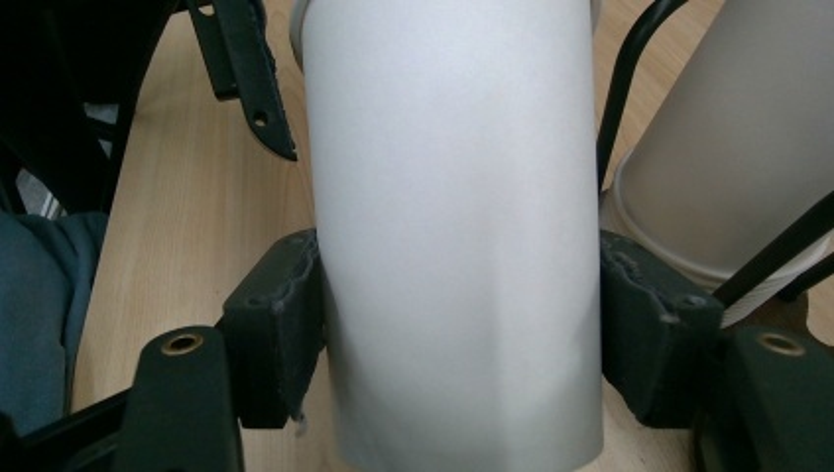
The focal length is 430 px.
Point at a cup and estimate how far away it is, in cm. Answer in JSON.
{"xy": [453, 236], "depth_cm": 7.1}
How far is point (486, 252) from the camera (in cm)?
7.1
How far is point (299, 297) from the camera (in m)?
0.075
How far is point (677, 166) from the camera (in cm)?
14.1
